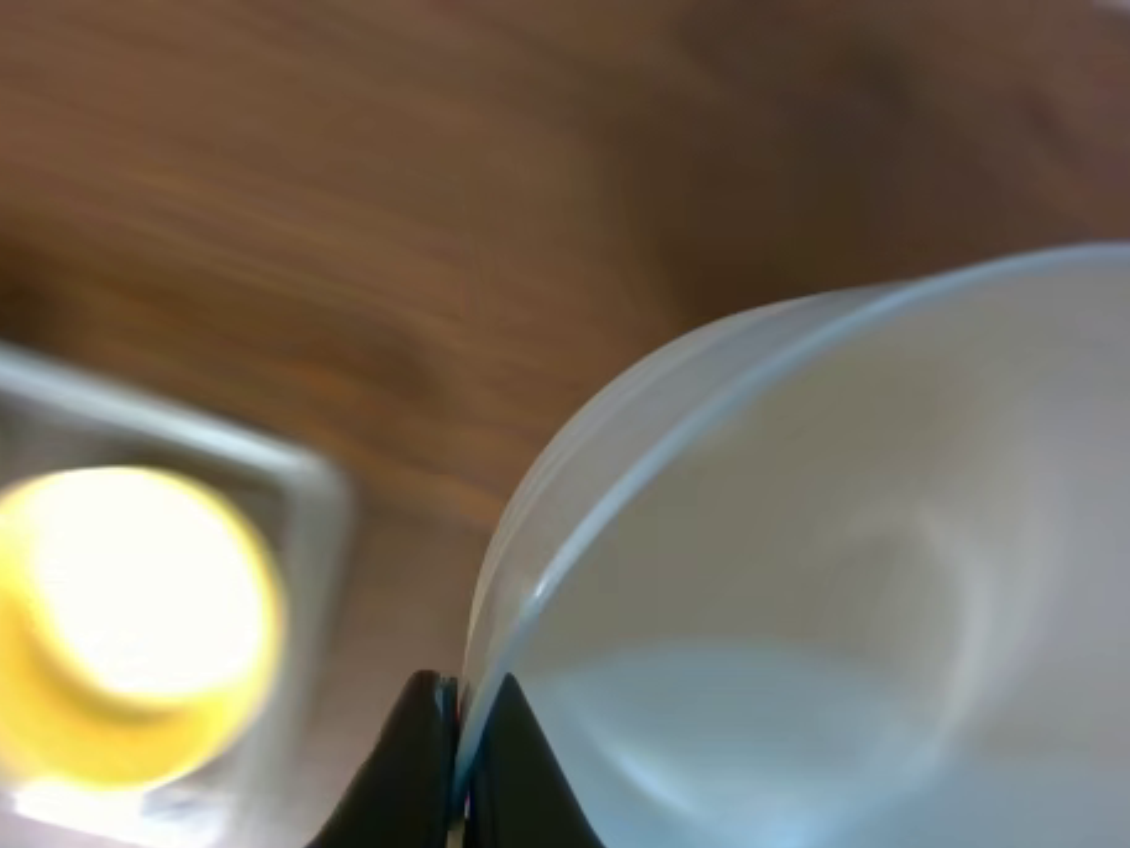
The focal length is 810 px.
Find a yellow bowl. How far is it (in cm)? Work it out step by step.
Location: (28, 713)
Edges: (96, 468), (96, 789)
Apparent span = 789 − 468 = 321 px
Actual span ≈ 11.8 cm
Distance from the camera = focal length × actual span ÷ apparent span = 810 × 11.8 ÷ 321 = 29.8 cm
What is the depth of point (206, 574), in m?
0.309
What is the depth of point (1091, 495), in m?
0.122
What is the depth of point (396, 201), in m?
0.366
